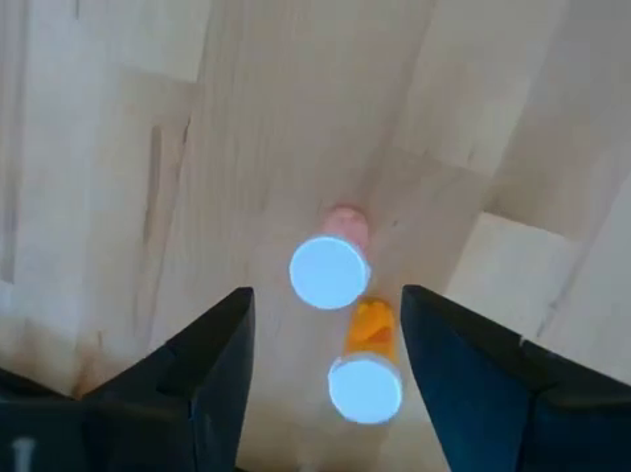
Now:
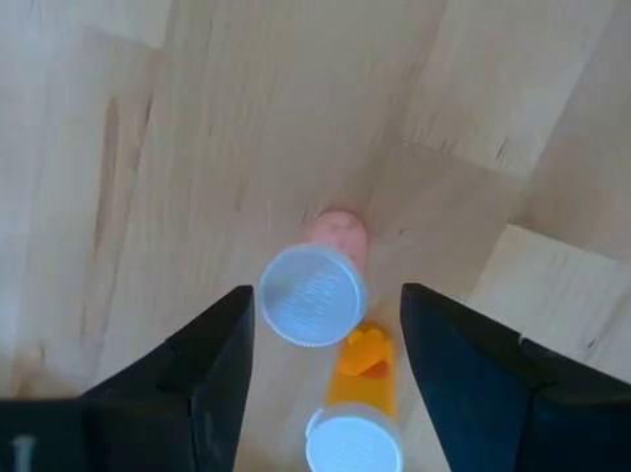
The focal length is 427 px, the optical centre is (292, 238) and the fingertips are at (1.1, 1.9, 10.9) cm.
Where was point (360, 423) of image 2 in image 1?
[371, 365]
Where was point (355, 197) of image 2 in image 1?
[357, 196]
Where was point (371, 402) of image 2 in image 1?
[379, 352]
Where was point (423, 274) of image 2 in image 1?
[416, 257]
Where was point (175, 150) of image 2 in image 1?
[209, 164]
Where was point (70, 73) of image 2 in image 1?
[119, 105]
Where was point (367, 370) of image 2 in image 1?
[373, 335]
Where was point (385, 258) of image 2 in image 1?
[384, 244]
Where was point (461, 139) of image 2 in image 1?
[439, 146]
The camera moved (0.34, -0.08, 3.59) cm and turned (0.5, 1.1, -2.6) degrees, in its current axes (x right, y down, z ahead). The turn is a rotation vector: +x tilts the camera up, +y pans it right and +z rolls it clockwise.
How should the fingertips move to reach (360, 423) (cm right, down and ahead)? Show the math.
In image 1: (371, 365)
Lens distortion: small
Without the rotation = (371, 365) rotated by (-0.5, -1.1, 2.6) degrees = (357, 372)
Disparity in y = 372 - 423 = -51 px
Pixels from centre = 372 - 238 = 134 px
Depth = (focal length * move down - pixels from centre * move ahead) / disparity = (427 * (-0.08) - 134 * 3.59) / (-51) = (-34.16 - 481.06) / (-51) = -515.22 / (-51) = 10.1 cm
Right of the camera = (x - centre x) * depth / focal length = (360 - 292) * 10.1 / 427 = 1.6 cm
Down from the camera = (y - centre y) * depth / focal length = (423 - 238) * 10.1 / 427 = 4.4 cm
Offset = (right, down, depth) - fingertips = (1.6, 4.4, 10.1) - (1.1, 1.9, 10.9) = (0.5, 2.5, -0.8) cm
If I closed now, would that point be between the fingertips? no
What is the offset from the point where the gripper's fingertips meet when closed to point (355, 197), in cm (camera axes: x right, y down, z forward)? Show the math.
In image 1: (357, 196)
Lens distortion: small
Without the rotation = (357, 196) rotated by (-0.5, -1.1, 2.6) degrees = (350, 203)
Disparity in y = 203 - 197 = 6 px, too small to triangulate
Depth ~ 14.7 cm
Right of the camera = (x - centre x) * depth / focal length = (355 - 292) * 14.7 / 427 = 2.2 cm
Down from the camera = (y - centre y) * depth / focal length = (197 - 238) * 14.7 / 427 = -1.4 cm
Offset = (right, down, depth) - fingertips = (2.2, -1.4, 14.7) - (1.1, 1.9, 10.9) = (1.1, -3.3, 3.8) cm
If I closed now, would that point be between the fingertips? no
